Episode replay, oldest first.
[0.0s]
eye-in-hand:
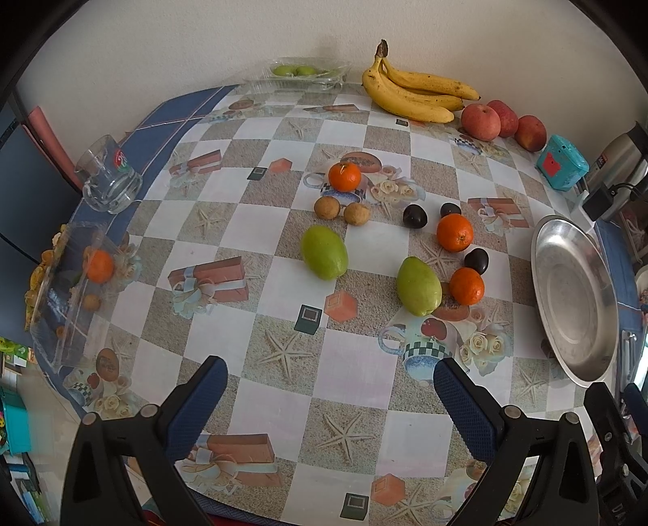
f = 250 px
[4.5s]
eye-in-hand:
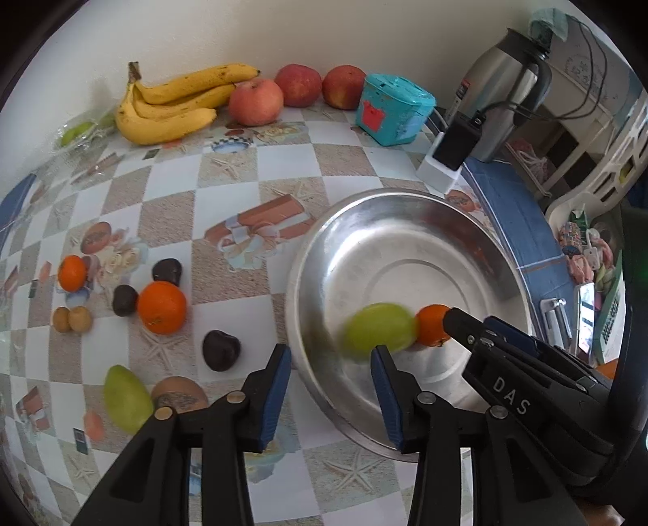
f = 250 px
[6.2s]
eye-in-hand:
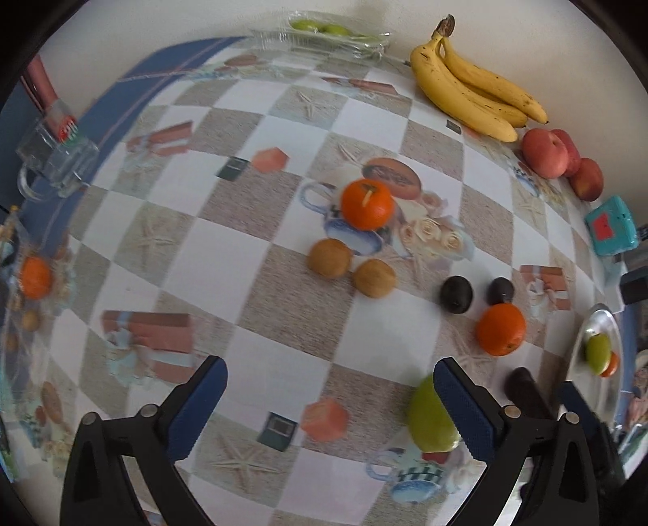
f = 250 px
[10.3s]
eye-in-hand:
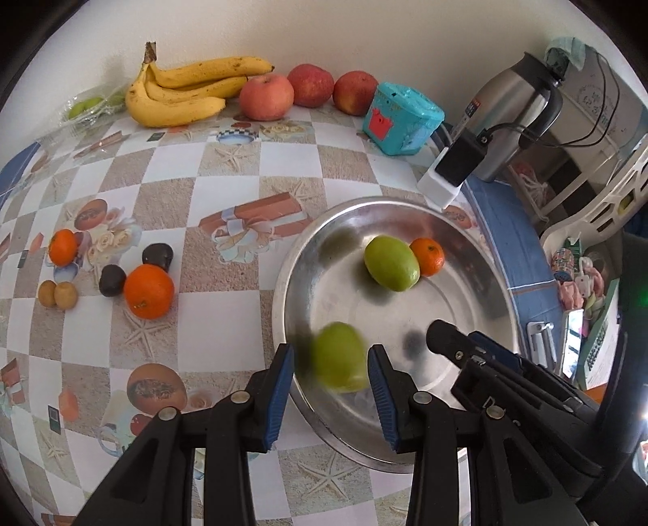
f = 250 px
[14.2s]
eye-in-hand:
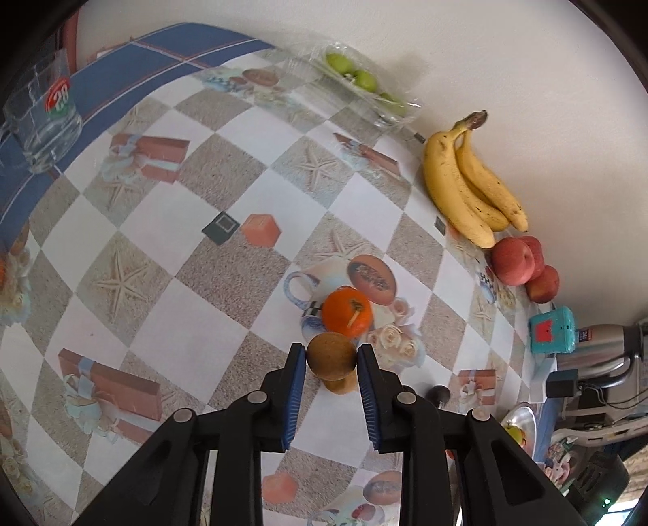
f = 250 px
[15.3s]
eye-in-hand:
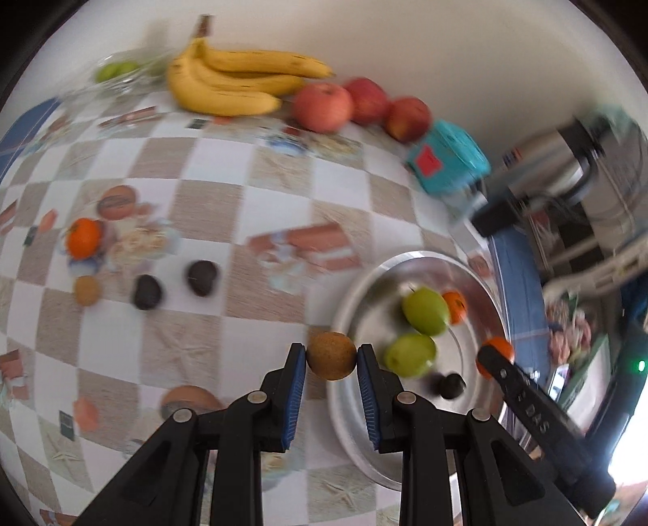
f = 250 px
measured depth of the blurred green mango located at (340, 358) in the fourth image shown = 12.9 cm.
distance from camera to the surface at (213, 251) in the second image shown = 19.7 cm.
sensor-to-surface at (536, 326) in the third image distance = 17.2 cm.
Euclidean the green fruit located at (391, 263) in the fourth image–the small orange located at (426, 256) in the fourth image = 4.2 cm.
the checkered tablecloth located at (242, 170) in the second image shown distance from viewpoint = 23.4 cm.
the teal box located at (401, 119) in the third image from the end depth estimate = 24.3 cm.
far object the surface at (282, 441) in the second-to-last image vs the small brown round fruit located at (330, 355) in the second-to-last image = The small brown round fruit located at (330, 355) in the second-to-last image.
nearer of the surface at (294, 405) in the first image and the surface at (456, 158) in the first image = The surface at (294, 405) in the first image.
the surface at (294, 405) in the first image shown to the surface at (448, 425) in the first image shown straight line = 14.0 cm.
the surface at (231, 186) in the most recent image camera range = 20.8 cm.
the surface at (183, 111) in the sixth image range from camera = 21.6 cm.
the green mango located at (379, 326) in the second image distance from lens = 16.6 cm.
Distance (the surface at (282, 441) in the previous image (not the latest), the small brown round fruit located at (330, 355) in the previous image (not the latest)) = 5.7 cm.
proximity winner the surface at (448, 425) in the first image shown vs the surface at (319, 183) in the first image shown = The surface at (448, 425) in the first image shown.
